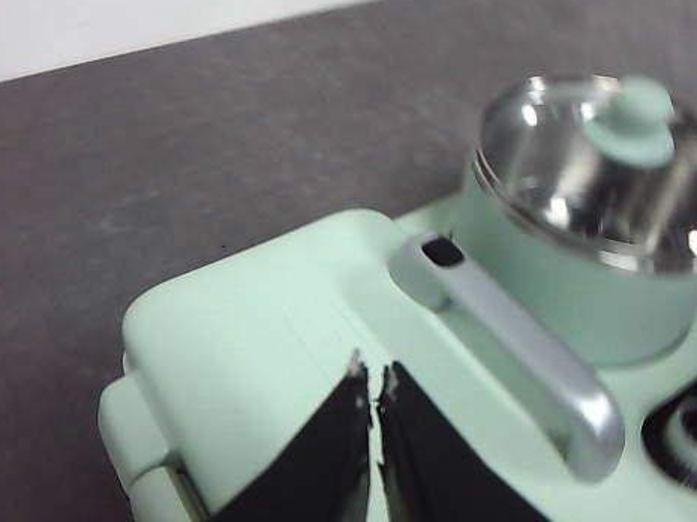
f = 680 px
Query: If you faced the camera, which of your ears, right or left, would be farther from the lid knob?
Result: right
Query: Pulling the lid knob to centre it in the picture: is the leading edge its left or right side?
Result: left
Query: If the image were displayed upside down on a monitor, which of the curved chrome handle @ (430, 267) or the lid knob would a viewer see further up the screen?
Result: the curved chrome handle
